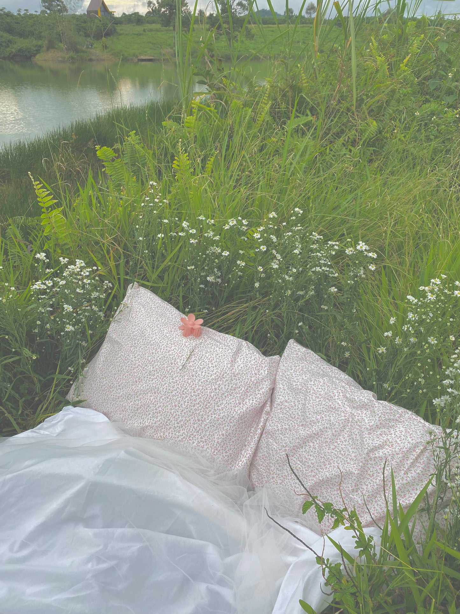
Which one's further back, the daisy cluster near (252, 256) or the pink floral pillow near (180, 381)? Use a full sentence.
Checking the daisy cluster near (252, 256) against the pink floral pillow near (180, 381), the farther from the camera turns out to be the daisy cluster.

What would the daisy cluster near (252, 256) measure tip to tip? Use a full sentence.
The length of the daisy cluster near (252, 256) is about 106 centimeters.

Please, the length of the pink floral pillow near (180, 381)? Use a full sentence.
The estimate for the length of the pink floral pillow near (180, 381) is 66 centimeters.

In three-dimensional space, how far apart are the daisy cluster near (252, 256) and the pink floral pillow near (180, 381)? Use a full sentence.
The segment joining the daisy cluster near (252, 256) and the pink floral pillow near (180, 381) has a length of 77 centimeters.

